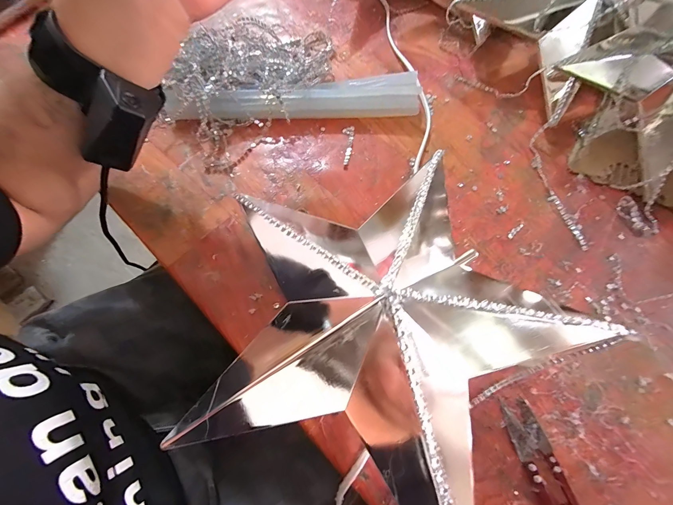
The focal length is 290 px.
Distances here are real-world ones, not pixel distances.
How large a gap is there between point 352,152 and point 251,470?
34.6 centimetres

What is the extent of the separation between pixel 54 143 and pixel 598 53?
1.707 ft

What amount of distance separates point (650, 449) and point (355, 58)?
46.6 centimetres

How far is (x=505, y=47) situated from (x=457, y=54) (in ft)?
0.208

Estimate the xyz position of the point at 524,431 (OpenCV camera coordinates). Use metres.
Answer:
(0.141, 0.135, 0.219)

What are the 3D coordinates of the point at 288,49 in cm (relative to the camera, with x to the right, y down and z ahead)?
(-5.7, -24.4, 35.1)

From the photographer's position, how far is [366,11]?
1.287 feet

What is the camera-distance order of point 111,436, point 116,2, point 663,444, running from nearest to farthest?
1. point 116,2
2. point 111,436
3. point 663,444

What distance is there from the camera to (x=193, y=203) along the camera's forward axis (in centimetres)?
29.1

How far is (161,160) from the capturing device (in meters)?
0.310

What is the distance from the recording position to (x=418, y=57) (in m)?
0.365

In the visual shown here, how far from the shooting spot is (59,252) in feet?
3.728

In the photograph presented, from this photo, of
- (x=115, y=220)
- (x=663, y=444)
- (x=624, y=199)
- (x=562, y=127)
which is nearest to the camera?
(x=663, y=444)

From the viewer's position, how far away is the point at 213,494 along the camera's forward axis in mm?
289

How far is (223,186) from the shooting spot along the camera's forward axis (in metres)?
0.297

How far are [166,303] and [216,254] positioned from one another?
137 millimetres

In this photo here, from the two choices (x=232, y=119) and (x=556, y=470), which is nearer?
(x=556, y=470)

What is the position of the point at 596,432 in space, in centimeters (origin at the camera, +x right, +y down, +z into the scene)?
(19.7, 13.7, 22.1)

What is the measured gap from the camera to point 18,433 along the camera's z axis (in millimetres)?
149

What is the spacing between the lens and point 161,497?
210 millimetres

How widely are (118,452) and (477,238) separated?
326 millimetres

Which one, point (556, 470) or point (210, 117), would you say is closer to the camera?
point (556, 470)

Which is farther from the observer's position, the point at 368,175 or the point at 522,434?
the point at 368,175
